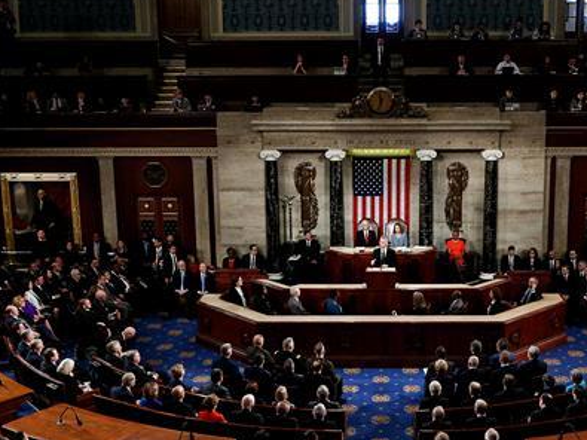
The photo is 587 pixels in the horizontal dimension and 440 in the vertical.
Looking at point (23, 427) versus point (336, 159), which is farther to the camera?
point (336, 159)

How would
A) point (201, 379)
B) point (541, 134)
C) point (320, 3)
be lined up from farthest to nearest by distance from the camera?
point (320, 3), point (541, 134), point (201, 379)

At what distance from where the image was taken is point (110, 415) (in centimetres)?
1018

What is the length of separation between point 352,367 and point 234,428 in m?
4.80

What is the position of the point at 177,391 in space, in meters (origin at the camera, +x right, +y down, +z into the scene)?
(-1.37, 2.06, 10.26)

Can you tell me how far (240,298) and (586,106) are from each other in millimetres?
8937

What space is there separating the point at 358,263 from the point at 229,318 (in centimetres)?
331

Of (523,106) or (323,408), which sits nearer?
(323,408)

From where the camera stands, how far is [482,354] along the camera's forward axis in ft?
42.0

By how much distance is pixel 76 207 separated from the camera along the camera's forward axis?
19571 mm

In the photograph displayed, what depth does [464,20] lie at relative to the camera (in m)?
22.3

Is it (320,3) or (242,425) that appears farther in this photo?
(320,3)

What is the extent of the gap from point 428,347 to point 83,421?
20.0 feet

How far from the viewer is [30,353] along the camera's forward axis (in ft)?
40.5

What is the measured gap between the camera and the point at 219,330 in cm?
1506

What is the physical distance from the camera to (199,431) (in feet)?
31.0

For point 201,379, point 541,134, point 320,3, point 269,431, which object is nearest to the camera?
point 269,431

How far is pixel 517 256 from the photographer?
1771 cm

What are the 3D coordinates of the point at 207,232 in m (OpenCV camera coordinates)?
(-1.90, 0.29, 19.17)

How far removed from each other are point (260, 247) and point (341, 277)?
248 cm

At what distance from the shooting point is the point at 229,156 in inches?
732

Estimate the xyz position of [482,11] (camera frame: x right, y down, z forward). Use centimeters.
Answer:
(505, -558, 2220)

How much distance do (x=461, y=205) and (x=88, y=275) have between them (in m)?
7.84
